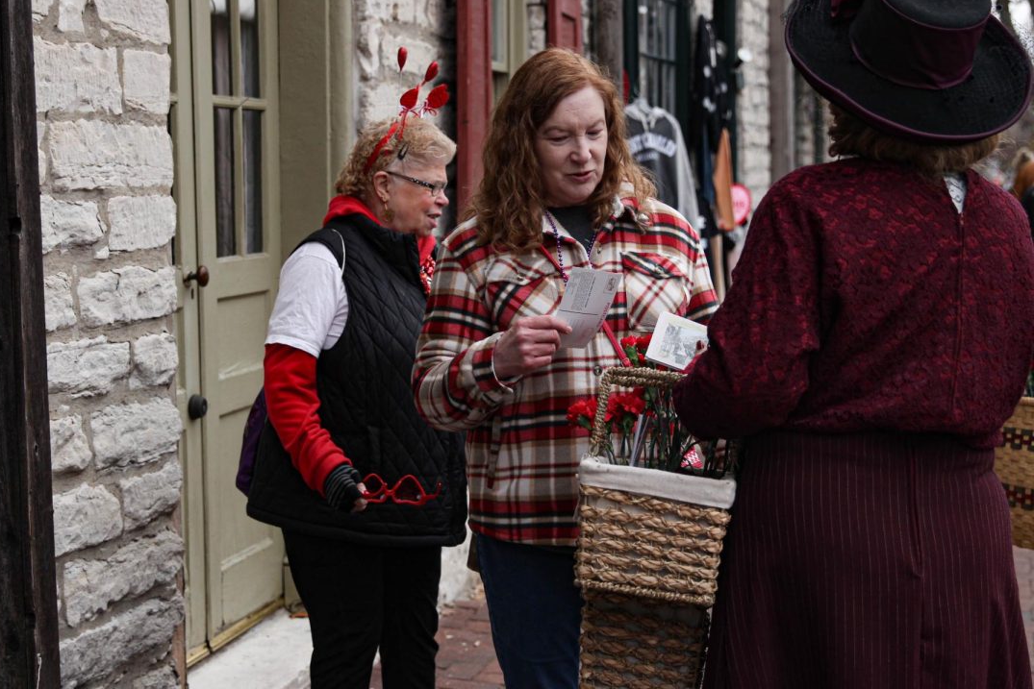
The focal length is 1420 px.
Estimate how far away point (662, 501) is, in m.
2.324
